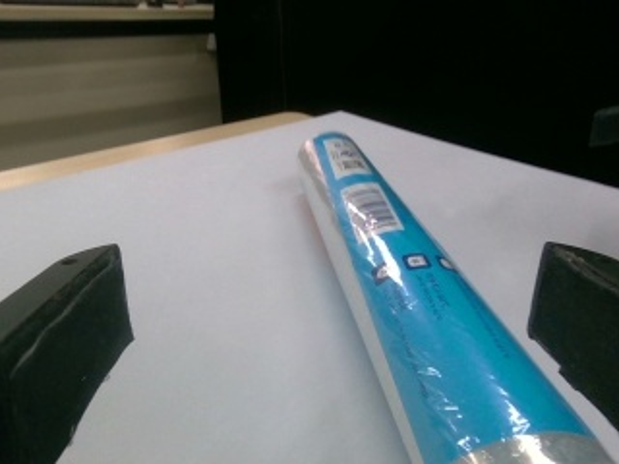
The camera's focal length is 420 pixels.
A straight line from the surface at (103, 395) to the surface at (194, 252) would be 122 millimeters long.
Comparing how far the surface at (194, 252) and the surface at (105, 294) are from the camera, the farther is the surface at (194, 252).
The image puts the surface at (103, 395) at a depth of 184 millimeters.
